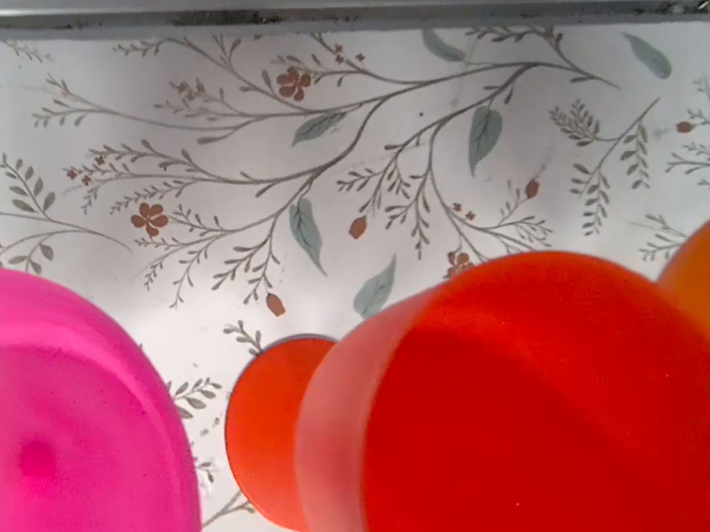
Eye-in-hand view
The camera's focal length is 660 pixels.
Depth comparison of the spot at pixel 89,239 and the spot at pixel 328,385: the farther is the spot at pixel 89,239.
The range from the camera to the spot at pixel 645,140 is 37.5cm.
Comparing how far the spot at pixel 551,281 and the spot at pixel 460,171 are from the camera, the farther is the spot at pixel 460,171.
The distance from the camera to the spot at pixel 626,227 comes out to 36.3cm.
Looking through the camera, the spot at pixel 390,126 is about 33.0cm away.
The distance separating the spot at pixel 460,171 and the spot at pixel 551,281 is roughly 18.5cm.
